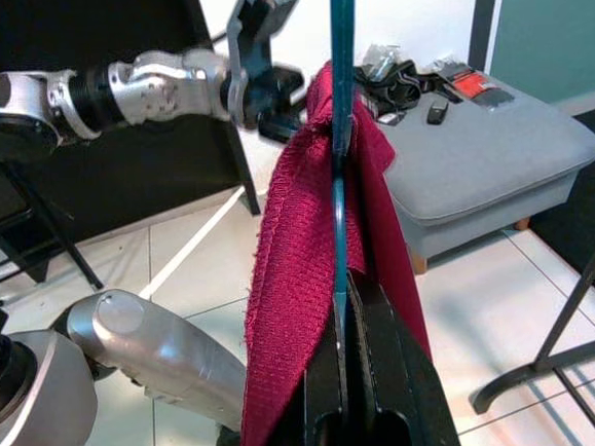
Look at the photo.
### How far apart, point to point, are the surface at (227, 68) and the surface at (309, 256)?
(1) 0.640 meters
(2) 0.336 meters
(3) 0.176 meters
(2) 0.336 meters

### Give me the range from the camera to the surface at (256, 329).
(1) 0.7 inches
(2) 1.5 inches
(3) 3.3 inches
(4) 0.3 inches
(3) 3.3 inches

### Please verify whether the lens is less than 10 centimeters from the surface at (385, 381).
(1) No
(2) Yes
(2) Yes

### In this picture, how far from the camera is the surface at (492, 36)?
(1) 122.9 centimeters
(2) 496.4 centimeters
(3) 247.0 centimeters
(1) 122.9 centimeters

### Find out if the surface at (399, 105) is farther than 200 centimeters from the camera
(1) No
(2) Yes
(1) No

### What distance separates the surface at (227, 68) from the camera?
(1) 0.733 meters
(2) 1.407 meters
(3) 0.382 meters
(3) 0.382 meters

